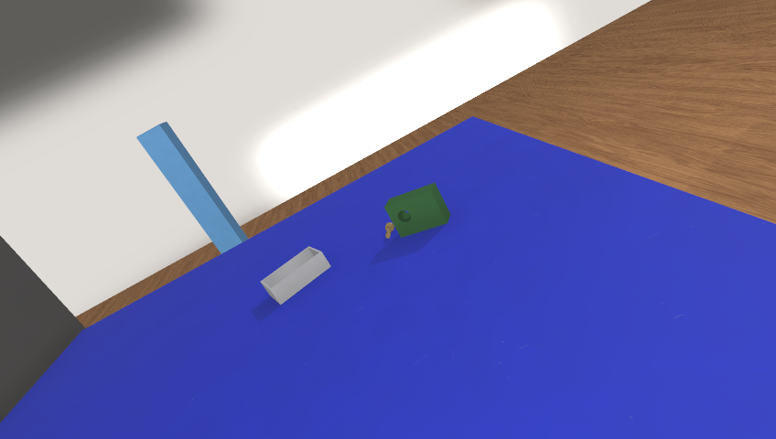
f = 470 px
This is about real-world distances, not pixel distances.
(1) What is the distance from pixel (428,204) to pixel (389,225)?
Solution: 8 centimeters
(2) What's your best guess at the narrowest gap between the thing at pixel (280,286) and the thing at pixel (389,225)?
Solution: 8 centimeters
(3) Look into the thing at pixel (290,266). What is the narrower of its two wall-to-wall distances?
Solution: 4 centimeters
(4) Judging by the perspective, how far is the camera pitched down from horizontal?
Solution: 20 deg
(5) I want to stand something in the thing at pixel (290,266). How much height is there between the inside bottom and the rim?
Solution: 2 centimeters
